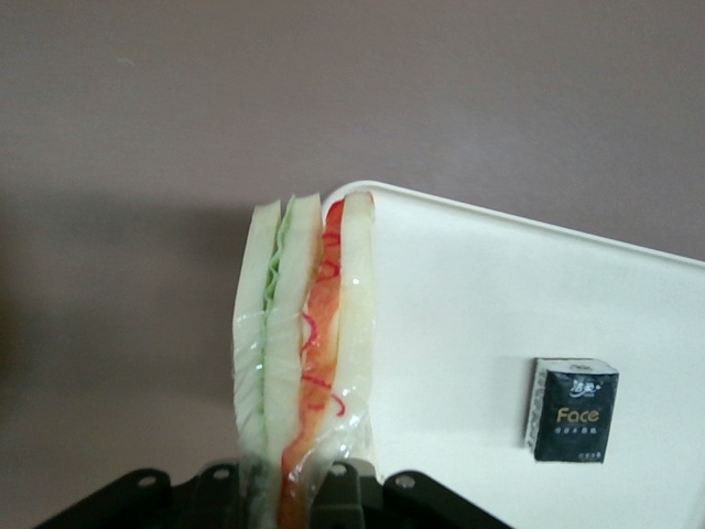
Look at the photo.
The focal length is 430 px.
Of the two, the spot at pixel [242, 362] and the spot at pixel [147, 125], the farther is the spot at pixel [147, 125].
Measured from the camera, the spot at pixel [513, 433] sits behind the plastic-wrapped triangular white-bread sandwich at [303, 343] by 21 cm.
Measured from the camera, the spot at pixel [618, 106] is 30 cm away.
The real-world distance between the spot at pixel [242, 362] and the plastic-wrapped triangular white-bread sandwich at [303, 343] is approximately 2 cm.
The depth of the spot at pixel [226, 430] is 33 cm.
